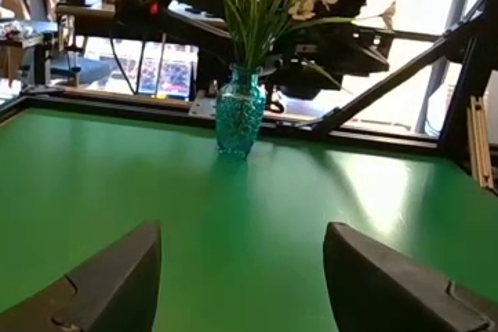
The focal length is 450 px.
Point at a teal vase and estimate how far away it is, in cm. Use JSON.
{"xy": [239, 97], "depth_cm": 62.1}
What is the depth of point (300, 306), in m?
0.36
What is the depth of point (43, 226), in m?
0.43
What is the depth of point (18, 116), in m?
0.71
